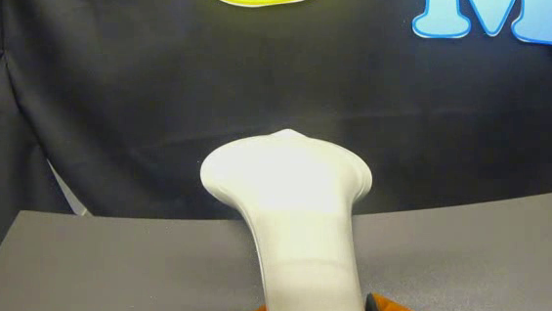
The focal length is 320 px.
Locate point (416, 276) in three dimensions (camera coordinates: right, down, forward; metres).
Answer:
(0.078, 0.079, 0.158)

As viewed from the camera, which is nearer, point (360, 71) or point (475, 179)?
point (360, 71)

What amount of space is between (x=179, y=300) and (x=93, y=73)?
24.02 inches

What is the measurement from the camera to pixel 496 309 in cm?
12.6

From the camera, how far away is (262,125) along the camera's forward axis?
2.249ft

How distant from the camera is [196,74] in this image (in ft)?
2.023

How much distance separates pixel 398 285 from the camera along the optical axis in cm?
15.5

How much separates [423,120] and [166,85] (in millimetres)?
561

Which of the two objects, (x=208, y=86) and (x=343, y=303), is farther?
(x=208, y=86)

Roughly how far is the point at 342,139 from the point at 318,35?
26.9 centimetres

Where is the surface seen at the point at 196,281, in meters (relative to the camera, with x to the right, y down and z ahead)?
(-0.050, 0.085, 0.176)

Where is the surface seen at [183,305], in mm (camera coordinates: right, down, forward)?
(-58, 98, 163)

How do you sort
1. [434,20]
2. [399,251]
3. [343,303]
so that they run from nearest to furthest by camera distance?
[343,303], [399,251], [434,20]

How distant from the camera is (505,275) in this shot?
14.2 cm

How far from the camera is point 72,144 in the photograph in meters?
0.653

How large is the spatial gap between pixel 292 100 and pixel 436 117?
324 millimetres

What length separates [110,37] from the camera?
0.550 m

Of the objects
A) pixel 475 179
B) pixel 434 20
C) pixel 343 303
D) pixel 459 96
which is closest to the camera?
pixel 343 303

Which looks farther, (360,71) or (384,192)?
(384,192)

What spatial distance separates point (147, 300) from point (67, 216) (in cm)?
13.8

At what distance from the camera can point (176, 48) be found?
584mm

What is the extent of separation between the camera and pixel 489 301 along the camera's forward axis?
131 mm

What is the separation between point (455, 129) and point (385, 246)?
60.6cm
